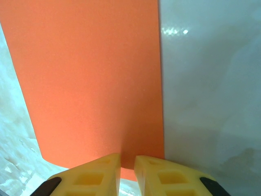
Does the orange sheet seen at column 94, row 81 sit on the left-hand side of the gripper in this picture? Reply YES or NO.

YES.

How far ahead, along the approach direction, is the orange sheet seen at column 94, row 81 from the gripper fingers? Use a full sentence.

Depth-wise, along the approach, the orange sheet seen at column 94, row 81 lies in front of the fingers by 6 mm.

